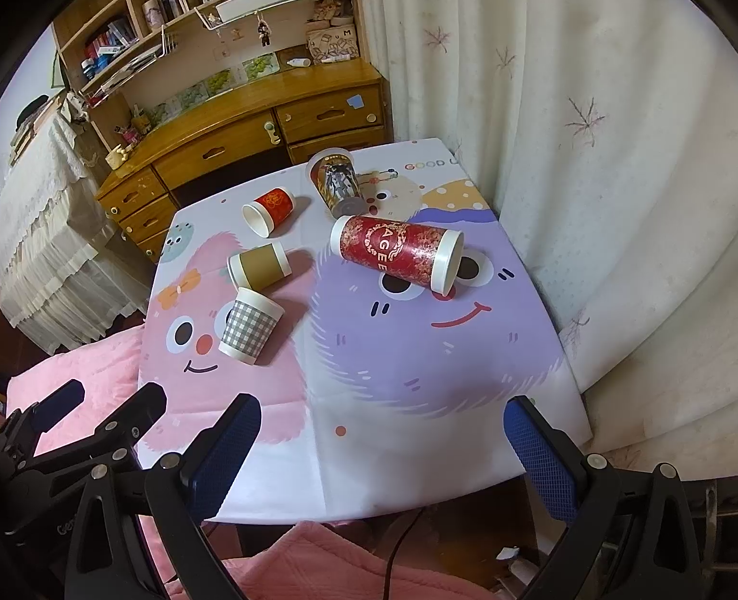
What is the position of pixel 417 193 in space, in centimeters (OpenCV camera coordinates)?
(9.1, -20.1, 52.6)

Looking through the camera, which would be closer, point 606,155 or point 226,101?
point 606,155

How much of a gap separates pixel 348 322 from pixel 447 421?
0.179 meters

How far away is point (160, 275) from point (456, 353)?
0.581 metres

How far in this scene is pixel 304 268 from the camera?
17.83 inches

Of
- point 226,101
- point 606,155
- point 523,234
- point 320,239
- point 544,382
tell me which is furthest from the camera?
point 226,101

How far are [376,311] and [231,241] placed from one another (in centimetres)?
32.8

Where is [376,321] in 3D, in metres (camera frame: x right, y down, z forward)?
(0.010, 0.028, 0.388)

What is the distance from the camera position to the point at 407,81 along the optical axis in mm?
548

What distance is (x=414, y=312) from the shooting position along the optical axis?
389 millimetres

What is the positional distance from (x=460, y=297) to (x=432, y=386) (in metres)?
0.133

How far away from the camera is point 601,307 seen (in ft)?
0.826

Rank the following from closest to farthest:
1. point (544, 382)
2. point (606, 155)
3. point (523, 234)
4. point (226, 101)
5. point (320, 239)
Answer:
point (606, 155)
point (544, 382)
point (523, 234)
point (320, 239)
point (226, 101)

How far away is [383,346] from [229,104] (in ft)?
3.643

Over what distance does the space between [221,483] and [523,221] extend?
455mm

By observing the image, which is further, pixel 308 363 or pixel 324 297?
pixel 324 297

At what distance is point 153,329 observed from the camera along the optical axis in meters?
0.430

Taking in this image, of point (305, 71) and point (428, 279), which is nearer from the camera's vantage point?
point (428, 279)

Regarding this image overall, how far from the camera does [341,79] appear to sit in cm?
78.7

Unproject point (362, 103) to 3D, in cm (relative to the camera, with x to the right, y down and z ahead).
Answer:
(-2.6, -65.2, 81.8)

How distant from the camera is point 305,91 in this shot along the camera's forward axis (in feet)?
2.488

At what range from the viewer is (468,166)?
518mm

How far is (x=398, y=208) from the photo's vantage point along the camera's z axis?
50.7 centimetres
